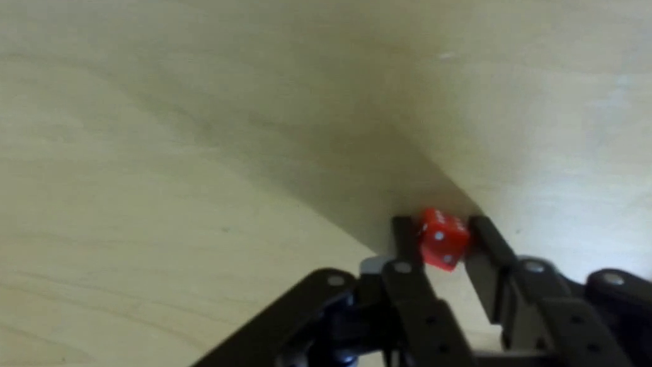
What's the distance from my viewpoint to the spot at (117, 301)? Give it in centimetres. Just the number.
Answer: 19.2
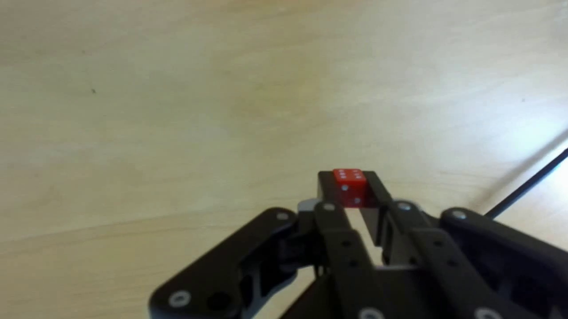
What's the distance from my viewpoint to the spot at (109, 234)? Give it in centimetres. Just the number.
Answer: 25.8
